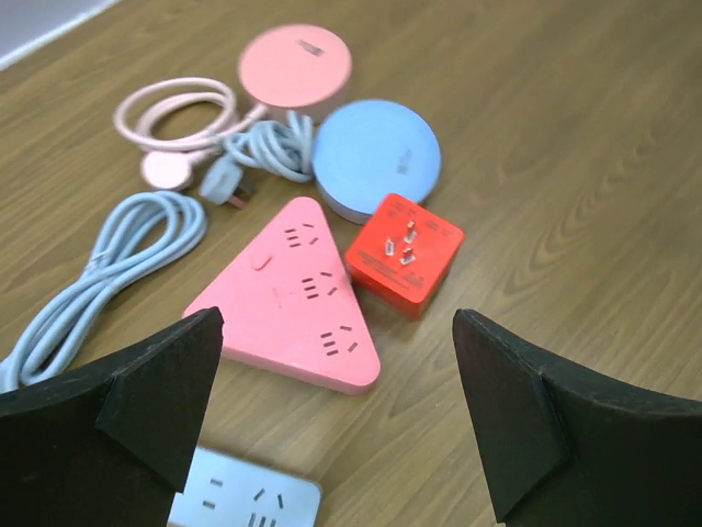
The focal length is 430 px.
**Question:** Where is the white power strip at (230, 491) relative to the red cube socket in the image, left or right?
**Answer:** left

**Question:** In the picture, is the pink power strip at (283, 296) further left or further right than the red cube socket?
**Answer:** left

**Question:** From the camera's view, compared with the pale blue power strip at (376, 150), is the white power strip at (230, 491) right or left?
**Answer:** left

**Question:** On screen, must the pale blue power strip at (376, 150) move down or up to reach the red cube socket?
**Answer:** down

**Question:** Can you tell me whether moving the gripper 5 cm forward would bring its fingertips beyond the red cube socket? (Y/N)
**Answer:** N

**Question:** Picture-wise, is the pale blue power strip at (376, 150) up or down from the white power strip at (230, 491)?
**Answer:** up

